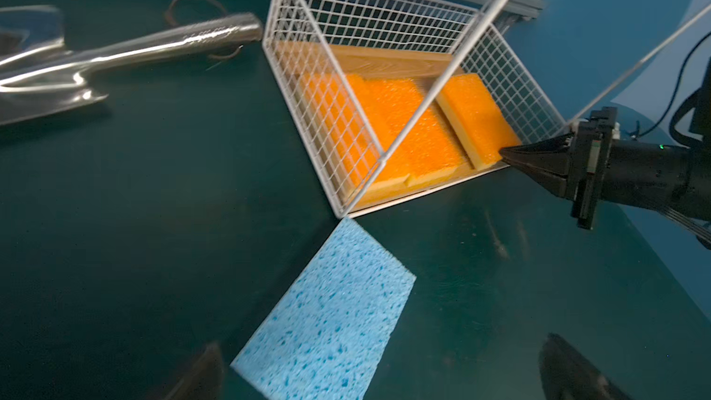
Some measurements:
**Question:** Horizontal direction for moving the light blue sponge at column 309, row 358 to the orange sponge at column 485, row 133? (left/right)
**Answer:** right

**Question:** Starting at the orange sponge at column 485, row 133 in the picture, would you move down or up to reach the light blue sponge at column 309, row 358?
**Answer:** down

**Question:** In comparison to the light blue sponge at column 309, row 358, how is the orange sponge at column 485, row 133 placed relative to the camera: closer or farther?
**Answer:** farther

